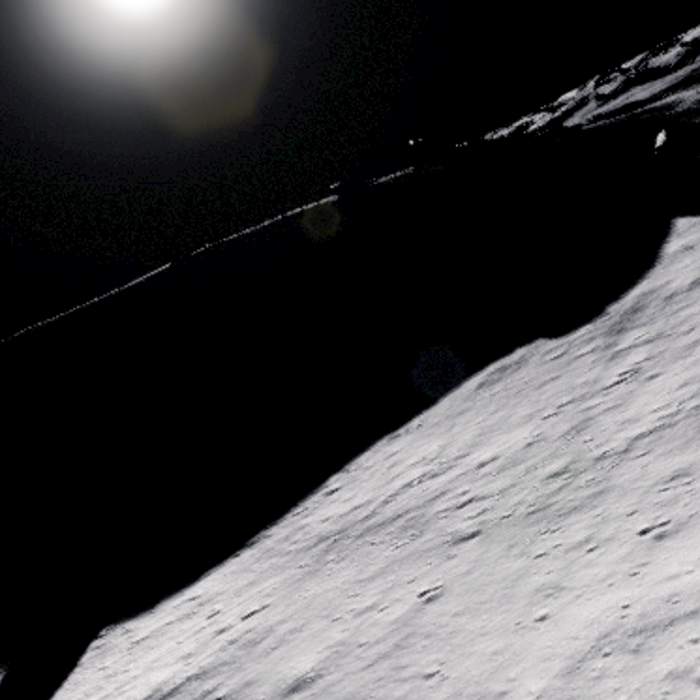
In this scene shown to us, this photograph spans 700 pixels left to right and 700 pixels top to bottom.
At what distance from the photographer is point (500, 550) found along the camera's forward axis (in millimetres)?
18294

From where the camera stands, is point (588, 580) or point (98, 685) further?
point (98, 685)

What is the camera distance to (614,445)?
68.2 ft

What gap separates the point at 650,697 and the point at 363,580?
38.8 ft

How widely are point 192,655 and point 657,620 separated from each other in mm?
18246

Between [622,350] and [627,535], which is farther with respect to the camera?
[622,350]

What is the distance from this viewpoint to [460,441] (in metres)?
29.4

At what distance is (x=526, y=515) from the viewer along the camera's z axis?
19.4 m

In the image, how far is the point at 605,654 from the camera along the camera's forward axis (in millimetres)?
12431

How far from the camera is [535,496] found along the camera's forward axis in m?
20.3

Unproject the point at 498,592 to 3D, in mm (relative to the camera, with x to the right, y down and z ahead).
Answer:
(3944, 6256, 16446)

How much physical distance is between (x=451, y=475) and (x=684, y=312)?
15.3 metres

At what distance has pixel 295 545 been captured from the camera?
97.9 feet

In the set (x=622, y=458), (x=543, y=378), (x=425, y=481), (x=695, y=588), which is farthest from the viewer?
(x=543, y=378)

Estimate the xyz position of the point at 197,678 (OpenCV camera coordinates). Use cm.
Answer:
(-515, 1111, 2223)

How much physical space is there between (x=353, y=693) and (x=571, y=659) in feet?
18.8

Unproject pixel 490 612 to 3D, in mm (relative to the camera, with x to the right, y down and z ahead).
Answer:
(3583, 6495, 15786)

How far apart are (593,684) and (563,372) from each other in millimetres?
20774

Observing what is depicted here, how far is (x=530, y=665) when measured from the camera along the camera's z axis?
43.8 ft

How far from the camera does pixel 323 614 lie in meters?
20.9

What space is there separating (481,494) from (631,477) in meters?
6.03

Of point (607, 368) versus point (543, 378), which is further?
point (543, 378)

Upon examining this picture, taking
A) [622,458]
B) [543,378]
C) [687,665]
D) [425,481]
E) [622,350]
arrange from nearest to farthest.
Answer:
[687,665]
[622,458]
[425,481]
[622,350]
[543,378]
